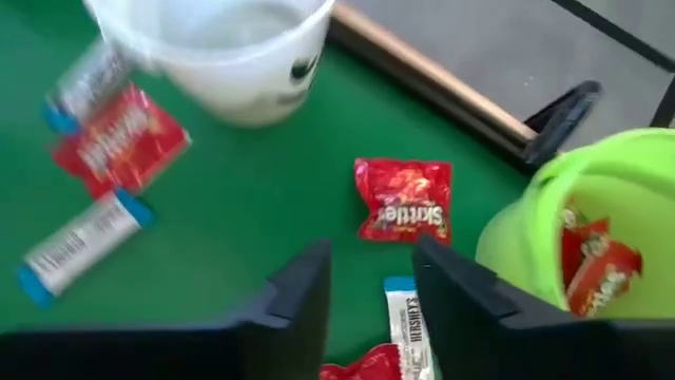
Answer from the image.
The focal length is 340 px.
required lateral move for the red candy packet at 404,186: Right
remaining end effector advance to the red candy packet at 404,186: 16.2 centimeters
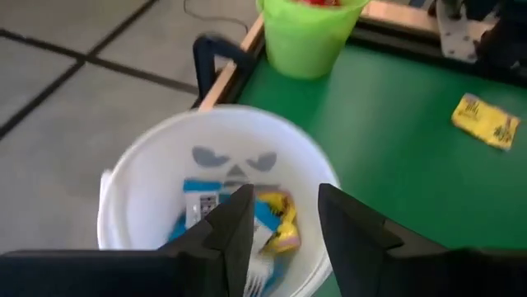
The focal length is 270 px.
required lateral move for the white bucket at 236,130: Left
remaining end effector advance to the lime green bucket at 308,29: 25.3 centimeters
